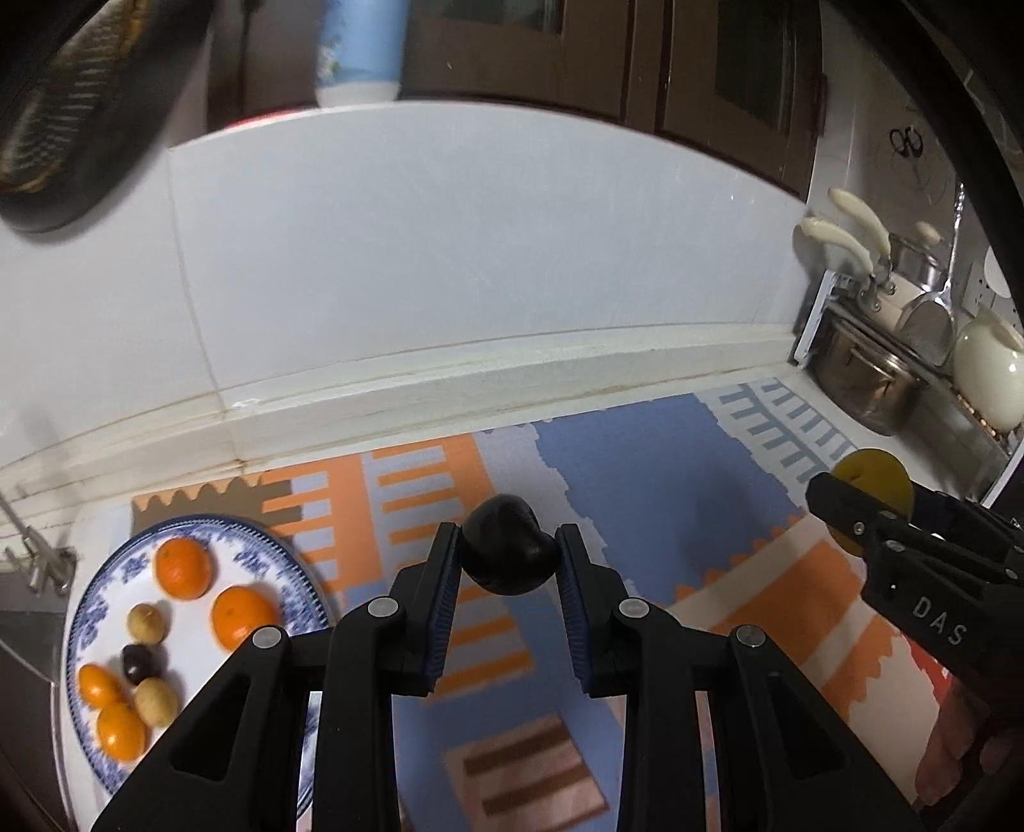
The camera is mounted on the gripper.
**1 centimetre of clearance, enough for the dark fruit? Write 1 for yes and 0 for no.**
0

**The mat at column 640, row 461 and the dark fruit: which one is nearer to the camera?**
the dark fruit

